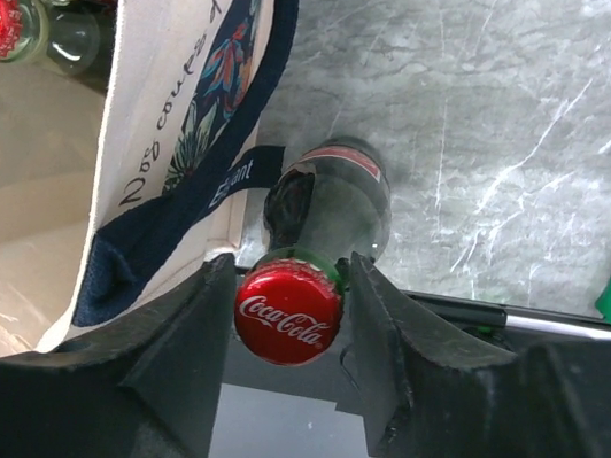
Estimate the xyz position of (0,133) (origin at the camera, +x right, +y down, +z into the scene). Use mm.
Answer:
(-204, -64, 296)

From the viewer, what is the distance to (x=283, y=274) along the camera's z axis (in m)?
0.113

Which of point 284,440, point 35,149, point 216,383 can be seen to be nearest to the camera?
point 216,383

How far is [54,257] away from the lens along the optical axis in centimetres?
25.3

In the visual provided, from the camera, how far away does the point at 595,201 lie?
1.186 feet

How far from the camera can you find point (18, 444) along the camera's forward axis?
46mm

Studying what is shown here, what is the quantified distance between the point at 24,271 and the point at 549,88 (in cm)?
37.7

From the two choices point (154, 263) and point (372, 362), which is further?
point (154, 263)

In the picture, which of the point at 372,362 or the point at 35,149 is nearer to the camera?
the point at 372,362

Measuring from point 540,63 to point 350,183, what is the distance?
0.811 feet

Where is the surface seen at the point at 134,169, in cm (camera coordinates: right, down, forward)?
(-6.5, -2.3, 17.2)

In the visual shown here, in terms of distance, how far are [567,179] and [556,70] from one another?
0.285 feet

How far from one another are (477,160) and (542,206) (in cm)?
6.6

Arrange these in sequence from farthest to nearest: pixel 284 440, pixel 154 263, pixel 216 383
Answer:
pixel 284 440 > pixel 154 263 > pixel 216 383

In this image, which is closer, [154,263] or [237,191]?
[154,263]

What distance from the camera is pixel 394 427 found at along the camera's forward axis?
71mm

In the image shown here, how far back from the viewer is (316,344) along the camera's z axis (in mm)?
117

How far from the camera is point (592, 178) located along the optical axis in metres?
0.357

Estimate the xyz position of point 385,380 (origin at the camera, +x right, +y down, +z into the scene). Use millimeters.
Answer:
(14, 26, 78)

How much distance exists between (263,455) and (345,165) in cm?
37.5

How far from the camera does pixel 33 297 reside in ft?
0.722

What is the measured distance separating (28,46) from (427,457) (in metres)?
0.177

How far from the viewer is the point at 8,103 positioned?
0.984 ft
